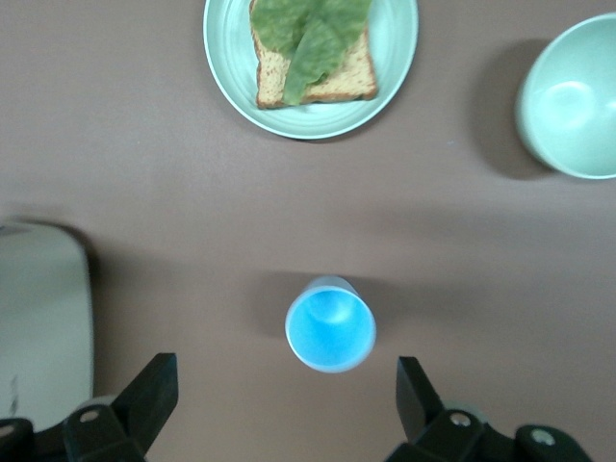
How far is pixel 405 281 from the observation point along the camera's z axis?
1.316ft

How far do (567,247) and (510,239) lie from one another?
0.198 feet

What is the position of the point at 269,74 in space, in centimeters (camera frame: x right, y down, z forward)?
(-3.9, -15.2, 35.2)

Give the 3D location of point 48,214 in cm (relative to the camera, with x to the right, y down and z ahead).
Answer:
(-28.8, -2.3, 40.6)

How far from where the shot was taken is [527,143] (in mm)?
346

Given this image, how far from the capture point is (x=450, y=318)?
40.5 cm

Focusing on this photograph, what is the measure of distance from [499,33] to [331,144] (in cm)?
19.4

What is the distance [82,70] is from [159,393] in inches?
15.05

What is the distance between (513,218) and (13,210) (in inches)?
21.20

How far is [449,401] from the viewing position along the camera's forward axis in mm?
419

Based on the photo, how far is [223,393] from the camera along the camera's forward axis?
1.409ft

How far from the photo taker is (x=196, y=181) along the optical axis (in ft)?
1.29

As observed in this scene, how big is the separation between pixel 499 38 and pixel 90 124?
423 mm

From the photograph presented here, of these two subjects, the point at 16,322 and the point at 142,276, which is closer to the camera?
the point at 16,322

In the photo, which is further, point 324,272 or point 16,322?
point 324,272

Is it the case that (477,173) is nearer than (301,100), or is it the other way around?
(301,100)

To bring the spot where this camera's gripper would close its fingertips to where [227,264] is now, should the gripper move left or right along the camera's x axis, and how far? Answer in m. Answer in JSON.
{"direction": "left", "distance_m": 0.080}

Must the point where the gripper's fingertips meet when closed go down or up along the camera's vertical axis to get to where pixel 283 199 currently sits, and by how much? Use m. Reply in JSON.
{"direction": "up", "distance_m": 0.100}

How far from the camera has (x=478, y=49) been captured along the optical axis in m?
0.36

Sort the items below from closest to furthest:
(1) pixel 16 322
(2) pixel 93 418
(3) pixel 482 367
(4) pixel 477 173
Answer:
(2) pixel 93 418 < (1) pixel 16 322 < (4) pixel 477 173 < (3) pixel 482 367

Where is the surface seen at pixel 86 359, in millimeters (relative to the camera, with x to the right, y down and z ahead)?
(-242, 134, 399)

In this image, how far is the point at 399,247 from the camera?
396 mm

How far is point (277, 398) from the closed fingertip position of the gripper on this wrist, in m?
0.29

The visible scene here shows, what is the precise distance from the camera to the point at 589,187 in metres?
0.38

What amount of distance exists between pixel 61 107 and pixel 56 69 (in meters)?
0.04

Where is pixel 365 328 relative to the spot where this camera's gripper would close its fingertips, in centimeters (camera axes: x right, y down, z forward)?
(6.0, 2.4, 18.0)

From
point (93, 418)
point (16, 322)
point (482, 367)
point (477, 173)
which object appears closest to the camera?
point (93, 418)
